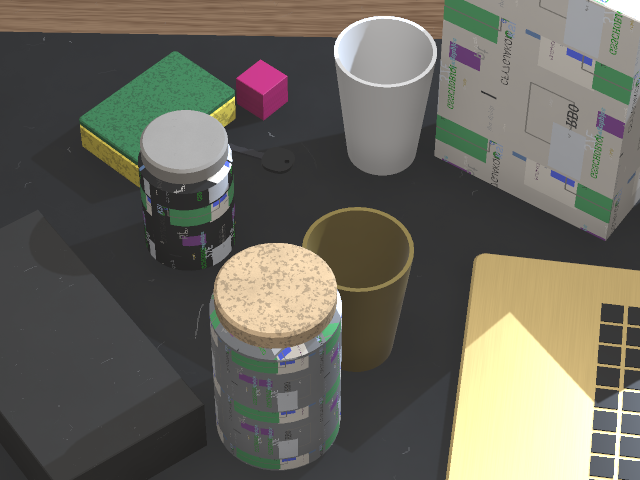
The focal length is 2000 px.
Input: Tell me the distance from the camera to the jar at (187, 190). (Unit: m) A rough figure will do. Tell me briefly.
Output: About 1.4 m.
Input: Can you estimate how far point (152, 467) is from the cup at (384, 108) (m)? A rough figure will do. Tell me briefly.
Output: Somewhere around 0.3 m.
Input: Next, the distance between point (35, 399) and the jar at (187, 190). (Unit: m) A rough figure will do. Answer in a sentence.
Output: I'd say 0.2 m.
